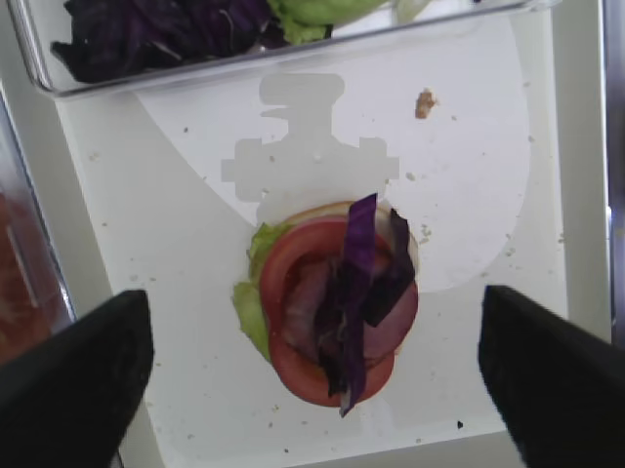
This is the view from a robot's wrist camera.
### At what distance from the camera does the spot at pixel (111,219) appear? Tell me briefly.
The distance from the camera to the spot at pixel (111,219) is 24.0 cm.

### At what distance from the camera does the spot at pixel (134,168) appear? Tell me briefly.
The distance from the camera to the spot at pixel (134,168) is 23.4 cm.

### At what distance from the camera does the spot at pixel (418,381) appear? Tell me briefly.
The distance from the camera to the spot at pixel (418,381) is 26.4 cm.

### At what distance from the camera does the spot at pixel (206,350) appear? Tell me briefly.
The distance from the camera to the spot at pixel (206,350) is 25.8 cm.

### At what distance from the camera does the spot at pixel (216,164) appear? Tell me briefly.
The distance from the camera to the spot at pixel (216,164) is 23.4 cm.

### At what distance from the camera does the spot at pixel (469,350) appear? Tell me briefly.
The distance from the camera to the spot at pixel (469,350) is 26.0 cm.

